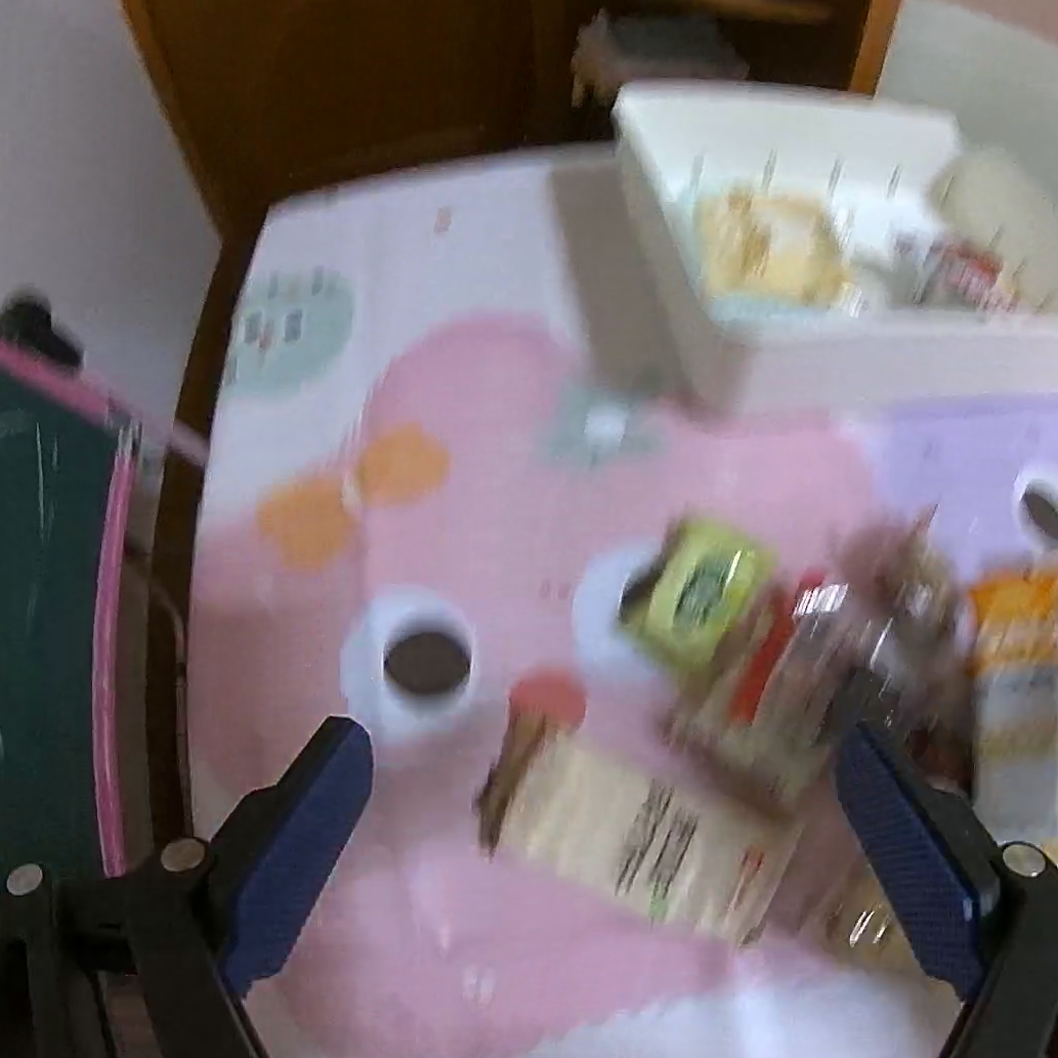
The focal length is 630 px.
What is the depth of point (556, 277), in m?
0.386
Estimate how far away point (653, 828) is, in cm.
24.6
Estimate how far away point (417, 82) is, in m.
1.085
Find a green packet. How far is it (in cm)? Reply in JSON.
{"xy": [711, 570], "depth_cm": 28.6}
